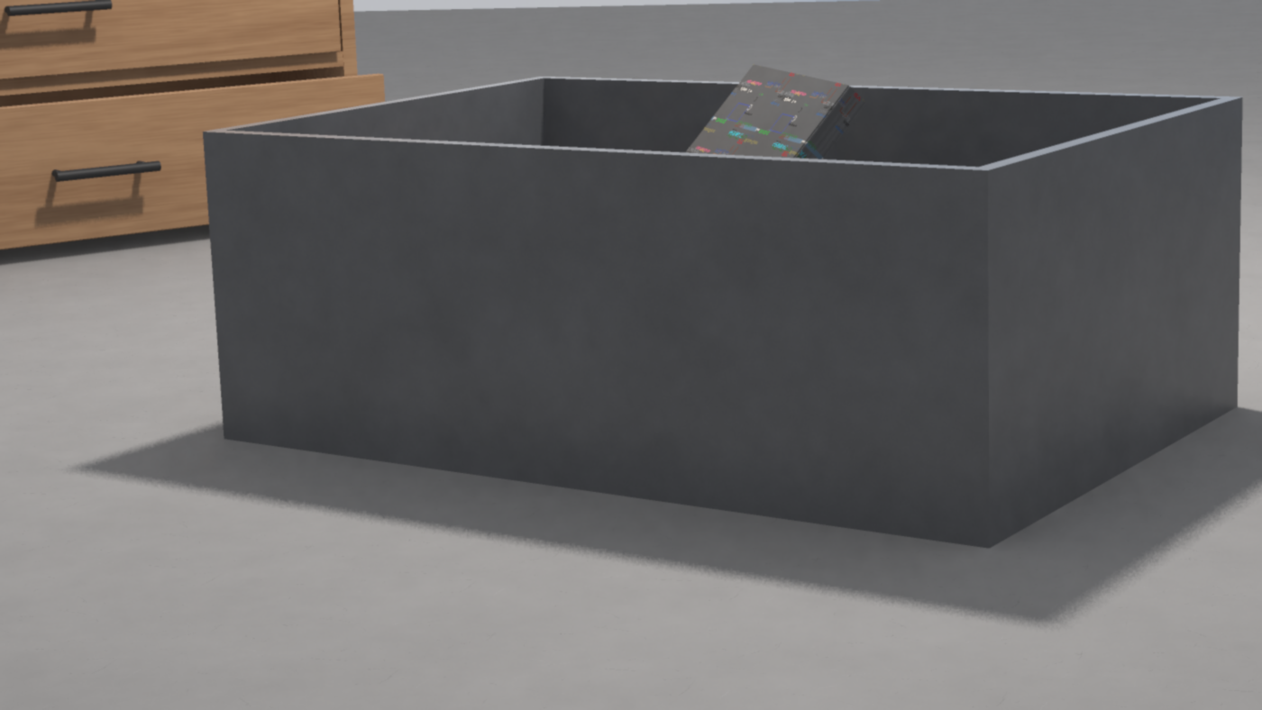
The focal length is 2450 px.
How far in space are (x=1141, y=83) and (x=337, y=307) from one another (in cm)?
254.1

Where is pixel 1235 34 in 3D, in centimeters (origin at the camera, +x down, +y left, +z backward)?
(-62.8, -118.4, -480.3)

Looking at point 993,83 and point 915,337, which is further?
point 993,83

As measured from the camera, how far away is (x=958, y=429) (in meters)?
1.413

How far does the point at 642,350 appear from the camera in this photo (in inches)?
60.17

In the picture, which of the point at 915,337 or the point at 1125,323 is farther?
the point at 1125,323

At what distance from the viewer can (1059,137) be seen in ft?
5.793

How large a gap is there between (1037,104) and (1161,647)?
62.8cm

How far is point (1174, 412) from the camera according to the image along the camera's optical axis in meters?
1.639

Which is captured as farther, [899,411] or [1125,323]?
[1125,323]

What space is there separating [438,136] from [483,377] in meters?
0.356

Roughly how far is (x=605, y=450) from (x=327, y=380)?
232 mm

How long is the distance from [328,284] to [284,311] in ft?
0.155

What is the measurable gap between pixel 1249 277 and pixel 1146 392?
68.2cm

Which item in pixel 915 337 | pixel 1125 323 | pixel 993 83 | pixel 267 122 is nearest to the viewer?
pixel 915 337

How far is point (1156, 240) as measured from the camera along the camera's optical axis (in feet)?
5.205

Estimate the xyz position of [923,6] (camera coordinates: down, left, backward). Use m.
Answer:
(-0.836, -0.702, -5.880)

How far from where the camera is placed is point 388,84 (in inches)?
172.53

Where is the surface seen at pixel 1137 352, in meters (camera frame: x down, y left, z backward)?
(-0.001, -0.326, -1.577)

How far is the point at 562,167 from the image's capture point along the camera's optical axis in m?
1.536

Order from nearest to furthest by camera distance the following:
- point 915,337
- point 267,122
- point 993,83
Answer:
point 915,337 < point 267,122 < point 993,83

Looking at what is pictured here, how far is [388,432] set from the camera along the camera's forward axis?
5.443 ft

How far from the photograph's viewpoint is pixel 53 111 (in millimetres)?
2536
